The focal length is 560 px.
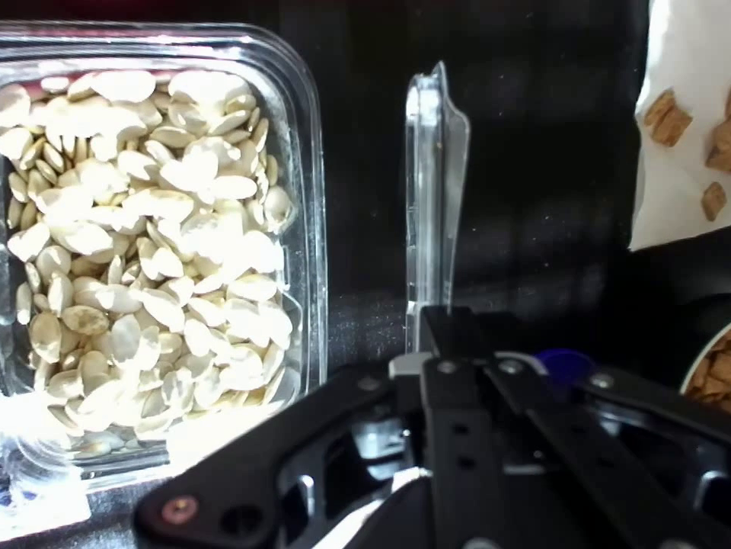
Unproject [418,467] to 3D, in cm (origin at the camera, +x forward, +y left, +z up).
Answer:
(12.4, -1.2, -4.3)

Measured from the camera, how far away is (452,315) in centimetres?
16.0

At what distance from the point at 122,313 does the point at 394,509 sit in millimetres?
187

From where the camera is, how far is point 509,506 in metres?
0.08

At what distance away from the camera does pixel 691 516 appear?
77mm

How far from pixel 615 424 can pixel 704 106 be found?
0.32 meters

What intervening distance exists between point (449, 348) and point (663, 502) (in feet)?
0.21

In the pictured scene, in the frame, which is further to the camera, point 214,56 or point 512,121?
point 512,121

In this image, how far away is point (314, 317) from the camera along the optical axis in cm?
25.5

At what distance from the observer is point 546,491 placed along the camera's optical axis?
0.302 feet

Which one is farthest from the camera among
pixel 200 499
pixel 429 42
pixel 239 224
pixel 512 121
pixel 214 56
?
pixel 512 121

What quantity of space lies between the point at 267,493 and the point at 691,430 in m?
0.08

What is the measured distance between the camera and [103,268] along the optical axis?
0.799 feet

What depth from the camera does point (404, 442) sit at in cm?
12.4

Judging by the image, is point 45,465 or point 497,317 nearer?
point 45,465

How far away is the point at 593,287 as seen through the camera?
383 mm

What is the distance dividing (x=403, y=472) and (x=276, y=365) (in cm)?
15.2

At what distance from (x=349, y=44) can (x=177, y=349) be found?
0.17 metres

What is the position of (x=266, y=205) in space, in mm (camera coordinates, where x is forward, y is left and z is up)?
(237, 42, 29)

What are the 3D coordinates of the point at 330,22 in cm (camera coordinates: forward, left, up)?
(26.6, 1.7, 12.0)

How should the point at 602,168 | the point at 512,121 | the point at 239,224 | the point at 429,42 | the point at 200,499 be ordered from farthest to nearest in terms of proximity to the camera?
the point at 602,168 → the point at 512,121 → the point at 429,42 → the point at 239,224 → the point at 200,499

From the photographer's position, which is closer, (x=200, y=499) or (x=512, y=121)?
(x=200, y=499)

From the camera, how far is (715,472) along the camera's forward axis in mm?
103
